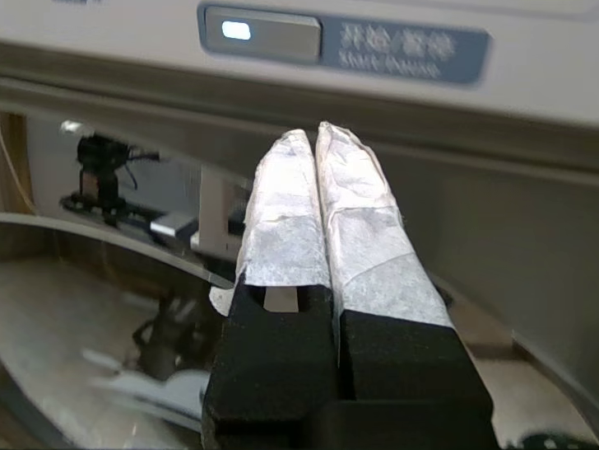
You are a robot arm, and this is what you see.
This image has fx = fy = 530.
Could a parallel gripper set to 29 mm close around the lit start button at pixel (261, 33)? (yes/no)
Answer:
Yes
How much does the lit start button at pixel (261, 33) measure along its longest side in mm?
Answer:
30 mm
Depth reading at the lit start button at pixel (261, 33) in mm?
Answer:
132 mm
